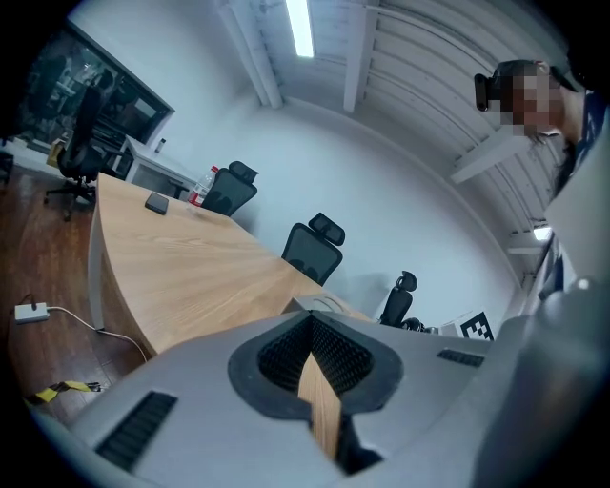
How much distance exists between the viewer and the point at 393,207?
1586 millimetres

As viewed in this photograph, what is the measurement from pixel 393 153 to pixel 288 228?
67.71 inches

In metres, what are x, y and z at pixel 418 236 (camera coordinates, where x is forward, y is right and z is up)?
(1.540, 1.401, 0.062)

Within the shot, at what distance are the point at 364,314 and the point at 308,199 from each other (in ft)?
5.09

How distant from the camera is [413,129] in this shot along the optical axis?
1400 millimetres

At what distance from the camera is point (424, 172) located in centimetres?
152.7

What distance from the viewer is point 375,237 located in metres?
1.61

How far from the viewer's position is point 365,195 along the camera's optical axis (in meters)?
1.63

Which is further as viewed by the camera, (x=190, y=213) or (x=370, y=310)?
(x=370, y=310)

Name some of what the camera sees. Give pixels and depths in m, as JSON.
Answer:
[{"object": "box", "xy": [319, 303], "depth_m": 0.395}]

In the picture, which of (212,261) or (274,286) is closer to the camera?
(212,261)

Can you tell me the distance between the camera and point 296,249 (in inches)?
44.95

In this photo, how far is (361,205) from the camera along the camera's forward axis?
5.352ft

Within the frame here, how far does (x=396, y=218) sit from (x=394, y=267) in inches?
23.35

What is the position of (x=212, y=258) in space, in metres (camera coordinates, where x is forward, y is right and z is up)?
(0.366, -0.272, -0.049)

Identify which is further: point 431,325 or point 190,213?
point 431,325

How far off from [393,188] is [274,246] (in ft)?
5.43

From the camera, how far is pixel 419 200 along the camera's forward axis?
153.9 centimetres
